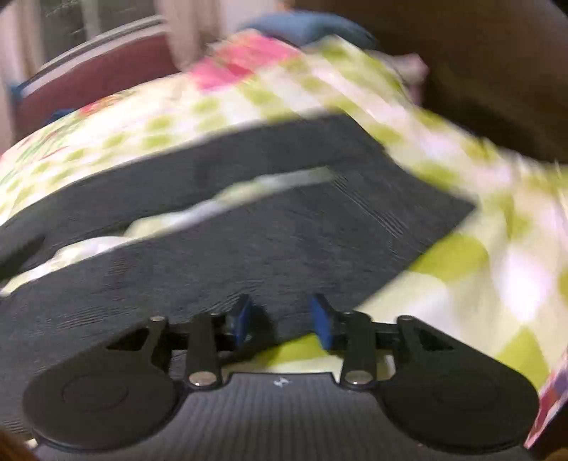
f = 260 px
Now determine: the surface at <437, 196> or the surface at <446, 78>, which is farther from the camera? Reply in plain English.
The more distant is the surface at <446, 78>.

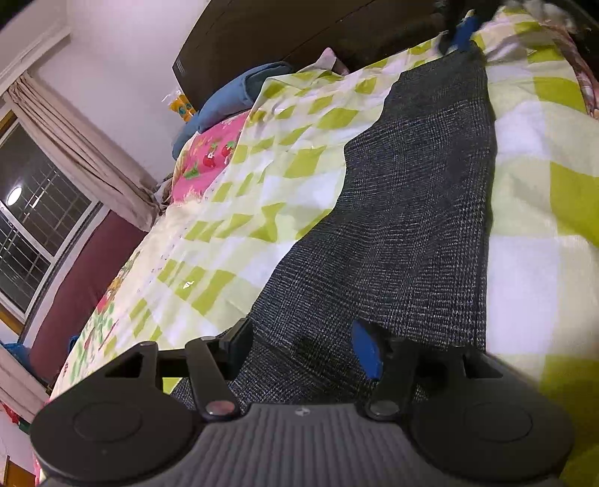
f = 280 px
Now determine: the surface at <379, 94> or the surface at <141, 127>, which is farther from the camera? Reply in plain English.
The more distant is the surface at <141, 127>.

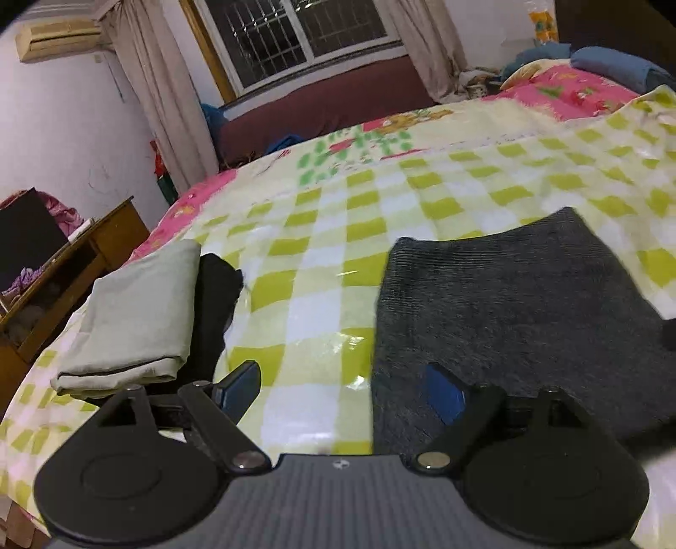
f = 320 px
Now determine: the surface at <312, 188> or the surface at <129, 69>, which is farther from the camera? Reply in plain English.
The more distant is the surface at <129, 69>.

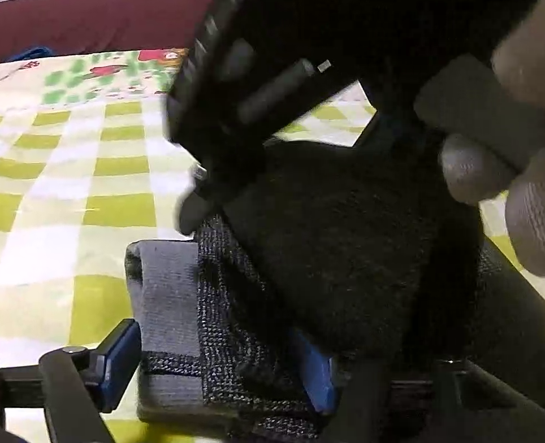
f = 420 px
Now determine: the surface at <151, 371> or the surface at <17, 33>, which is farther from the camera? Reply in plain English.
The more distant is the surface at <17, 33>.

